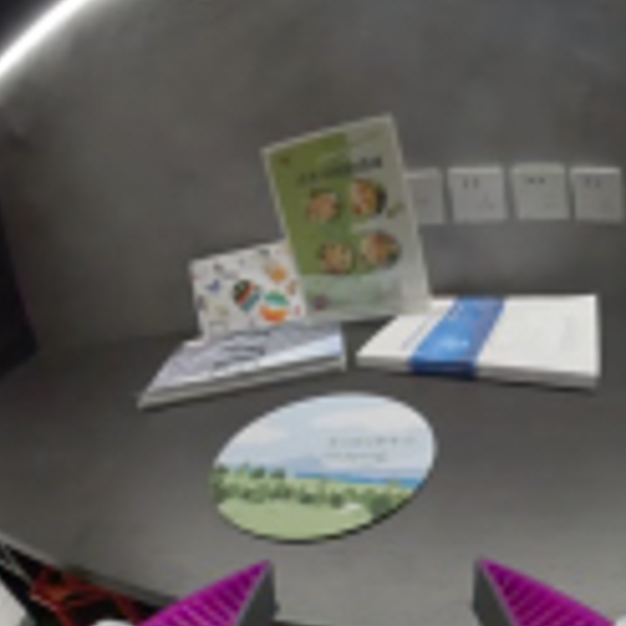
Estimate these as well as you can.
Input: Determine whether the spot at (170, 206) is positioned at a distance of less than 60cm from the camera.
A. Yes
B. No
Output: B. No
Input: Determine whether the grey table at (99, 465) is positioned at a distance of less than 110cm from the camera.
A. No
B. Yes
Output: B. Yes
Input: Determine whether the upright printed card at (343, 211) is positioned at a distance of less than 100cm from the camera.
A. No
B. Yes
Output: B. Yes
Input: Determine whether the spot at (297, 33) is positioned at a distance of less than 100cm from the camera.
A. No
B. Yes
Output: B. Yes
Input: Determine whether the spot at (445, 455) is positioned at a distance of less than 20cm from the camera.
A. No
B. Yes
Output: A. No
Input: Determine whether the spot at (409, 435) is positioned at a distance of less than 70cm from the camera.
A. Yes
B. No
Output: A. Yes
